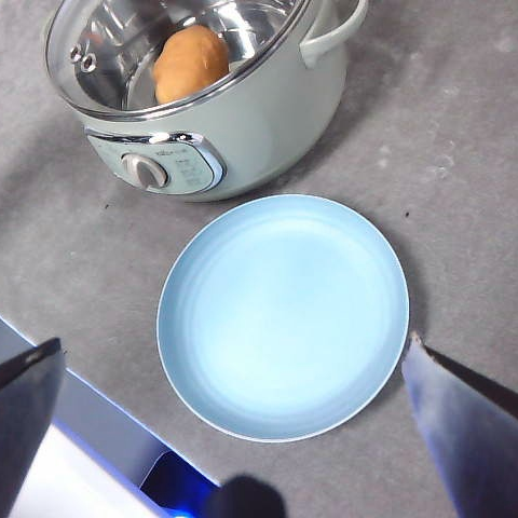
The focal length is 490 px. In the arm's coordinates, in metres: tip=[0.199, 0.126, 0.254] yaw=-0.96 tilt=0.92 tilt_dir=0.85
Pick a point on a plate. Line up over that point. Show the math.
Plate: pixel (284, 315)
Where the gripper would land: (337, 463)
Error right in the image ~ -0.030 m
Error up in the image ~ 0.110 m
Image right, in the arm's axes = (cos(yaw), sin(yaw)) = (cos(-0.96), sin(-0.96)) = (0.574, -0.819)
Image up, in the arm's axes = (-sin(yaw), cos(yaw)) = (0.819, 0.574)
Move = error right * image right + error up * image up = -0.030 * (0.574, -0.819) + 0.110 * (0.819, 0.574) = (0.073, 0.088) m
Goal = tip + move = (0.199, 0.126) + (0.073, 0.088) = (0.272, 0.214) m
Length of the move = sqrt(0.073**2 + 0.088**2) = 0.114 m
Already lined up (within 0.02 m)? 0.114 >= 0.02, so no
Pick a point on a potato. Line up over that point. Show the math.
Potato: pixel (192, 60)
Where the gripper would land: (337, 463)
Error right in the image ~ -0.078 m
Error up in the image ~ 0.298 m
Image right, in the arm's axes = (cos(yaw), sin(yaw)) = (cos(-0.96), sin(-0.96)) = (0.574, -0.819)
Image up, in the arm's axes = (-sin(yaw), cos(yaw)) = (0.819, 0.574)
Move = error right * image right + error up * image up = -0.078 * (0.574, -0.819) + 0.298 * (0.819, 0.574) = (0.199, 0.235) m
Goal = tip + move = (0.199, 0.126) + (0.199, 0.235) = (0.398, 0.361) m
Length of the move = sqrt(0.199**2 + 0.235**2) = 0.308 m
Already lined up (within 0.02 m)? 0.308 >= 0.02, so no
